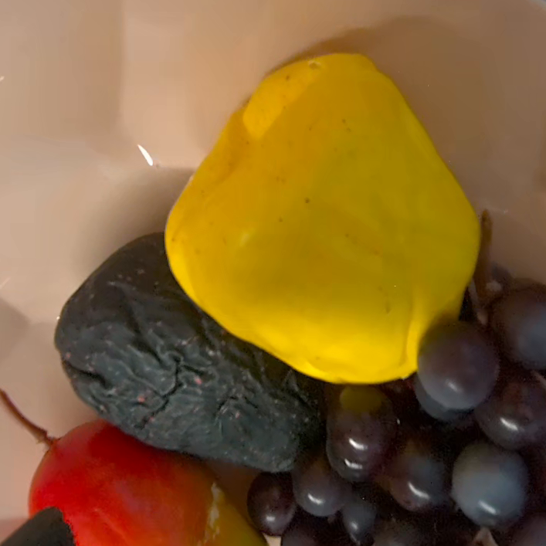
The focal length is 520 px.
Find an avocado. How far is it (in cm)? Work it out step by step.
Location: (178, 367)
Opposite edges: (83, 282), (287, 470)
Span in pixels = √((287 − 83)² + (470 − 282)²) = 277 px
Real span ≈ 8.1 cm
Distance = focal length × real span ÷ span in pixels = 520 × 8.1 ÷ 277 = 15.2 cm
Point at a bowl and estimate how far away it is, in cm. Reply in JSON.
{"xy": [18, 29], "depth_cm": 12.1}
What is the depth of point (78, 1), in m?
0.122
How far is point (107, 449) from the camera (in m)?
0.152
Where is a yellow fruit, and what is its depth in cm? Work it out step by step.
Location: (320, 222)
Opposite edges: (247, 342), (418, 119)
Span in pixels = √((418 − 247)² + (342 − 119)²) = 281 px
Real span ≈ 6.1 cm
Distance = focal length × real span ÷ span in pixels = 520 × 6.1 ÷ 281 = 11.3 cm
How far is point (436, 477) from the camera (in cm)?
12.9
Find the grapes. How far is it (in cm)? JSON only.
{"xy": [458, 471], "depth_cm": 12.7}
